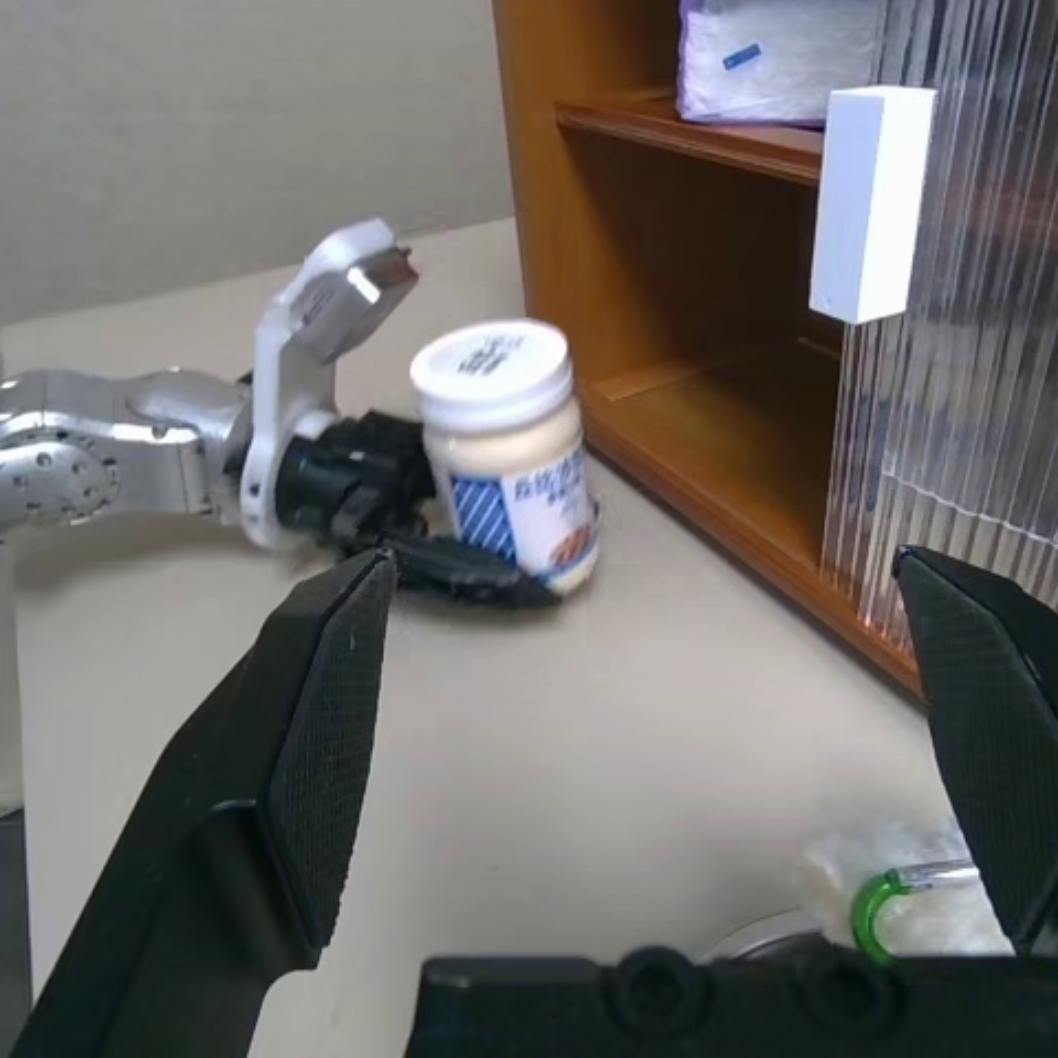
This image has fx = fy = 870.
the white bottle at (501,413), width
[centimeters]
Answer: Approximately 5.2 cm.
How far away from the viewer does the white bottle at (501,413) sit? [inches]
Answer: Approximately 11.3 in.
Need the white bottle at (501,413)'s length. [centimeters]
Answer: 9.1 cm end to end.
